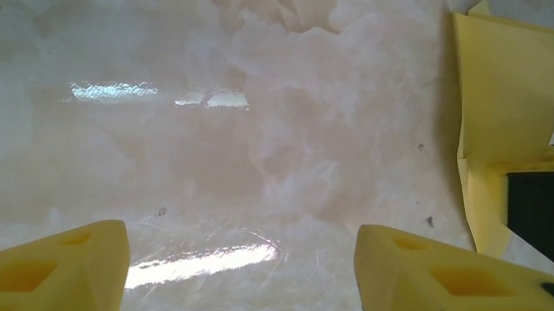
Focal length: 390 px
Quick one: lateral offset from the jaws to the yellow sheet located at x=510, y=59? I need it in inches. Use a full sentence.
The side-to-side move that centers the gripper on the yellow sheet located at x=510, y=59 is 7.0 in to the right.
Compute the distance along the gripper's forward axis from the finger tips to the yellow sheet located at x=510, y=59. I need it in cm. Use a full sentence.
Depth-wise, along the approach, the yellow sheet located at x=510, y=59 lies in front of the fingers by 17.4 cm.
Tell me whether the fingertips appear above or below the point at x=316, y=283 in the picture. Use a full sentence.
The fingertips appear above the point at x=316, y=283 in the picture.
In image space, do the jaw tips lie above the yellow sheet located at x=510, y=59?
No.
